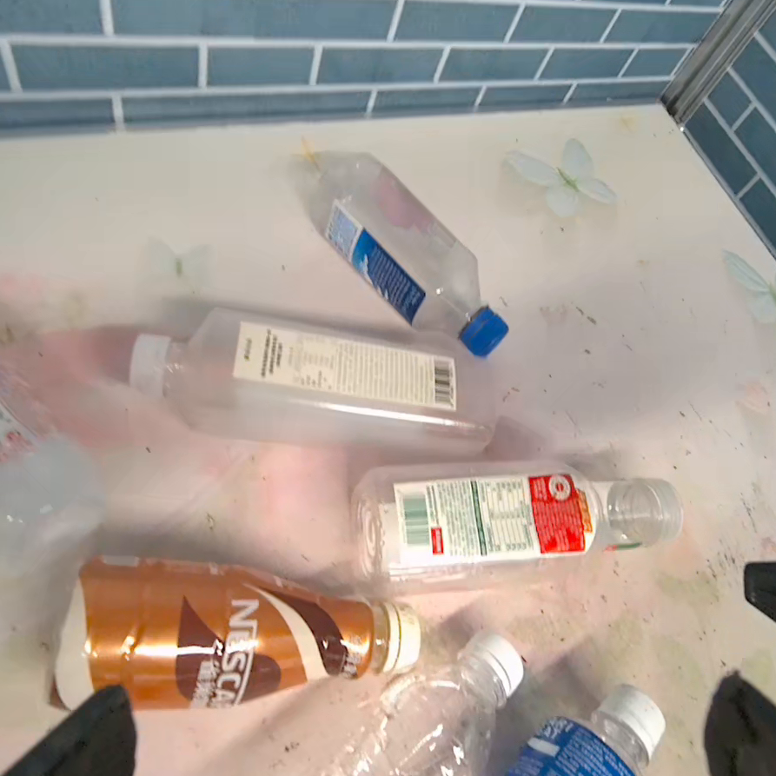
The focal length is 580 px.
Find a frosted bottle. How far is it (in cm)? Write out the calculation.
Pixel: (262, 376)
Edge pixels: (131, 360), (496, 407)
Size in pixels = √((496 - 131)² + (407 - 360)²) = 368 px
Actual size ≈ 21.1 cm
Distance from the camera = focal length · actual size / size in pixels = 580 · 21.1 / 368 = 33.3 cm
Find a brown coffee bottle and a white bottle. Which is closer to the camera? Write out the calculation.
Brown coffee bottle: pixel (199, 633), depth ≈ 24.7 cm
White bottle: pixel (401, 249), depth ≈ 39.8 cm
Compare the depths: 24.7 < 39.8
Closer: brown coffee bottle
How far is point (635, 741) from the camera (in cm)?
29.2
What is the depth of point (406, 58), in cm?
52.1
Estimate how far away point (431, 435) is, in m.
0.348
